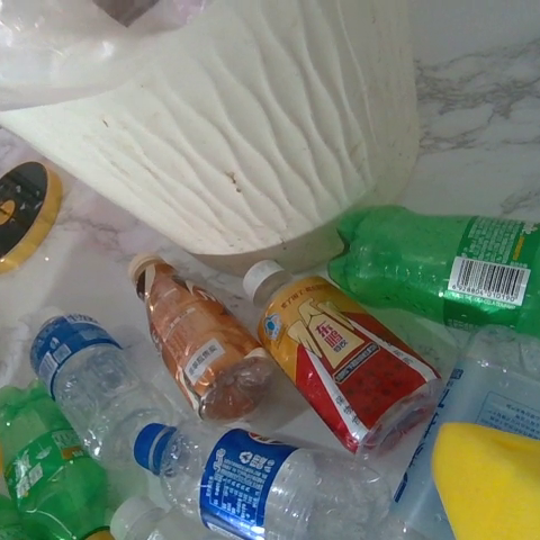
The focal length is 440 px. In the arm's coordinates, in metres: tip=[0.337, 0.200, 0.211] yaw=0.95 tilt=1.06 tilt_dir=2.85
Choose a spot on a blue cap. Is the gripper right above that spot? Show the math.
Blue cap: pixel (152, 439)
Spot straight below the gripper: (374, 495)
Gap right in the image ~ -0.138 m
Gap up in the image ~ 0.039 m
Image right, in the arm's axes = (cos(yaw), sin(yaw)) = (cos(0.95), sin(0.95)) = (0.582, 0.813)
Image up, in the arm's axes = (-sin(yaw), cos(yaw)) = (-0.813, 0.582)
Move = gap right * image right + gap up * image up = -0.138 * (0.582, 0.813) + 0.039 * (-0.813, 0.582) = (-0.112, -0.089) m
Target = tip + move = (0.337, 0.200) + (-0.112, -0.089) = (0.225, 0.111) m
Length of the move = sqrt((-0.112)**2 + (-0.089)**2) = 0.143 m
Lined up (within 0.02 m)? 0.143 >= 0.02, so no
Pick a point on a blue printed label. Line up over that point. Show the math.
Blue printed label: pixel (244, 461)
Spot straight below the gripper: (374, 495)
Gap right in the image ~ -0.063 m
Gap up in the image ~ 0.018 m
Image right, in the arm's axes = (cos(yaw), sin(yaw)) = (cos(0.95), sin(0.95)) = (0.582, 0.813)
Image up, in the arm's axes = (-sin(yaw), cos(yaw)) = (-0.813, 0.582)
Move = gap right * image right + gap up * image up = -0.063 * (0.582, 0.813) + 0.018 * (-0.813, 0.582) = (-0.051, -0.041) m
Target = tip + move = (0.337, 0.200) + (-0.051, -0.041) = (0.286, 0.159) m
Length of the move = sqrt((-0.051)**2 + (-0.041)**2) = 0.065 m
Lined up before the move (within 0.02 m)? 0.065 >= 0.02, so no
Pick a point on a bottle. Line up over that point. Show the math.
Bottle: pixel (217, 362)
Spot straight below the gripper: (374, 495)
Gap right in the image ~ -0.073 m
Gap up in the image ~ 0.071 m
Image right, in the arm's axes = (cos(yaw), sin(yaw)) = (cos(0.95), sin(0.95)) = (0.582, 0.813)
Image up, in the arm's axes = (-sin(yaw), cos(yaw)) = (-0.813, 0.582)
Move = gap right * image right + gap up * image up = -0.073 * (0.582, 0.813) + 0.071 * (-0.813, 0.582) = (-0.100, -0.018) m
Target = tip + move = (0.337, 0.200) + (-0.100, -0.018) = (0.237, 0.182) m
Length of the move = sqrt((-0.100)**2 + (-0.018)**2) = 0.102 m
Lined up before the move (within 0.02 m)? 0.102 >= 0.02, so no
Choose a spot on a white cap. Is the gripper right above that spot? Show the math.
White cap: pixel (137, 509)
Spot straight below the gripper: (374, 495)
Gap right in the image ~ -0.145 m
Gap up in the image ~ -0.002 m
Image right, in the arm's axes = (cos(yaw), sin(yaw)) = (cos(0.95), sin(0.95)) = (0.582, 0.813)
Image up, in the arm's axes = (-sin(yaw), cos(yaw)) = (-0.813, 0.582)
Move = gap right * image right + gap up * image up = -0.145 * (0.582, 0.813) + (-0.002) * (-0.813, 0.582) = (-0.083, -0.119) m
Target = tip + move = (0.337, 0.200) + (-0.083, -0.119) = (0.254, 0.081) m
Length of the move = sqrt((-0.083)**2 + (-0.119)**2) = 0.145 m
Lined up (within 0.02 m)? 0.145 >= 0.02, so no
